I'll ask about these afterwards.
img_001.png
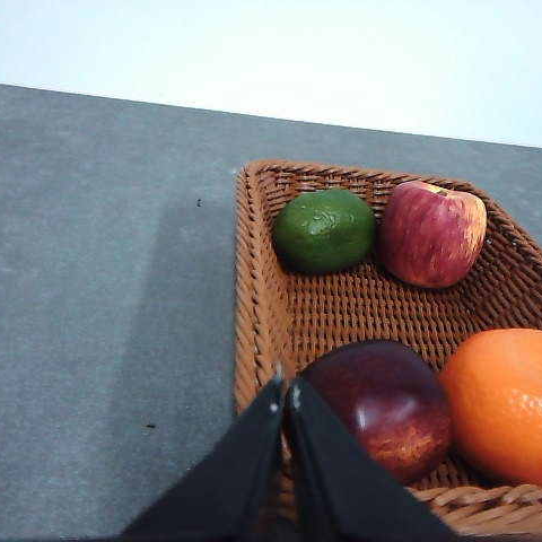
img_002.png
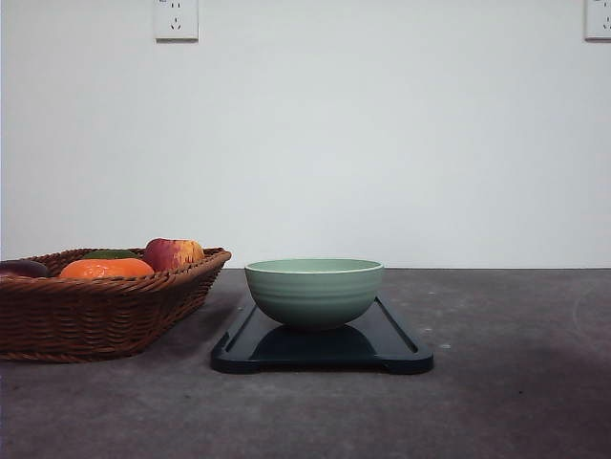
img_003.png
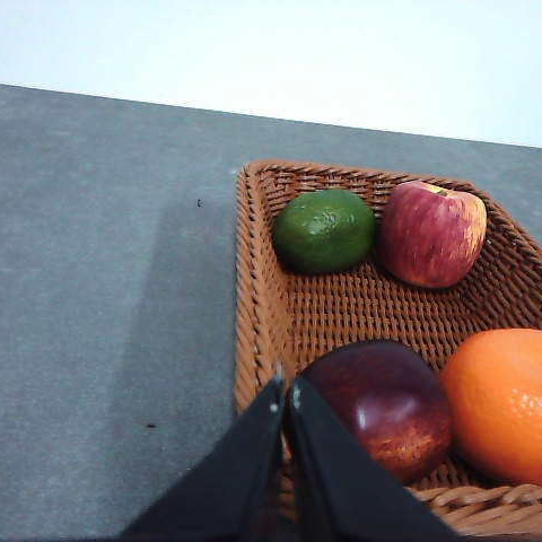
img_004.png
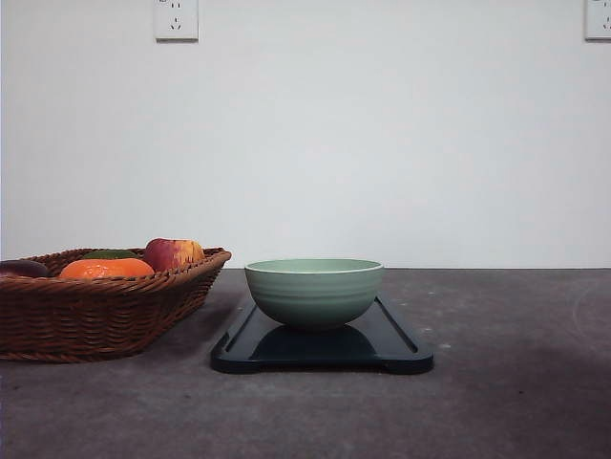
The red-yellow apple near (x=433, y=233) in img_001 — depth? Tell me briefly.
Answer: 13.1 inches.
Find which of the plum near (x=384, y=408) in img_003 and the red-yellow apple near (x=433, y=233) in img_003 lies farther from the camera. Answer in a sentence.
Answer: I think the red-yellow apple.
